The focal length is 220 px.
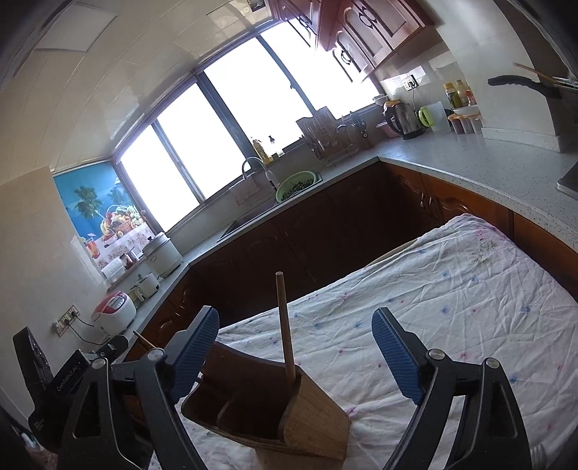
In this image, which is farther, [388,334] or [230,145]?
[230,145]

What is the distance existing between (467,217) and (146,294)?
1.716 m

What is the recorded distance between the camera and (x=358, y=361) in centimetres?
28.8

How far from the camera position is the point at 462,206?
1.668 feet

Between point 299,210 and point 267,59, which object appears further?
point 267,59

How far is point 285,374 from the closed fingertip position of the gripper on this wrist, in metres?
0.085

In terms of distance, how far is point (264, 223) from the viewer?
4.384ft

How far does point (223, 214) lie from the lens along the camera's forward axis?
76.18 inches

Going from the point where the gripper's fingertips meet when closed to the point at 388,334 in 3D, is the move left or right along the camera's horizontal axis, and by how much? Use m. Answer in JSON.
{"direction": "right", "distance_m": 0.042}

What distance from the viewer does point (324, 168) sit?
5.195 feet

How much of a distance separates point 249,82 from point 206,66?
491 millimetres

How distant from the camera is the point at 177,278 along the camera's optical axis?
4.398 feet

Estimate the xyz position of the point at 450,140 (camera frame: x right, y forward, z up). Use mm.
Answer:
(664, 688, 457)

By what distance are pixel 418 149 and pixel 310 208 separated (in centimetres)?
68.9

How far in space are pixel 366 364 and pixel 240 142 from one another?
1993mm

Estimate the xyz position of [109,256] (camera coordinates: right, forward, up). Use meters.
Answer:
(-1.644, 1.478, -0.074)

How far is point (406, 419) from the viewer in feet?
0.574

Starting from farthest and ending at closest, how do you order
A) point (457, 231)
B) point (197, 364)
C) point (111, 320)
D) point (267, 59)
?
point (267, 59) > point (111, 320) > point (457, 231) > point (197, 364)

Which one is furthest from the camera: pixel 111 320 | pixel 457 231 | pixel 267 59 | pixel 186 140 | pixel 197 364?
pixel 186 140

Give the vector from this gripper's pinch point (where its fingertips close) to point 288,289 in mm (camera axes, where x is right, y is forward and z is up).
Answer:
(-41, 1407, -248)

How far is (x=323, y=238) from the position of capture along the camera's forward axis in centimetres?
135.0

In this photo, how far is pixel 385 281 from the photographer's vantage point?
1.298ft

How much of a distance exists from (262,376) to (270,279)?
133.9 cm

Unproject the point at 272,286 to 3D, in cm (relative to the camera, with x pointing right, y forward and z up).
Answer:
(-14.6, 153.8, -27.0)

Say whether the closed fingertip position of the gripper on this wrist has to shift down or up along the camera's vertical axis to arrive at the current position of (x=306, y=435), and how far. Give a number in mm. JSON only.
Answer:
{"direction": "down", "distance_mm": 121}

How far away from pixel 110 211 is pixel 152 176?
61.3cm

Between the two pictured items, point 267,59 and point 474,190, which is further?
point 267,59
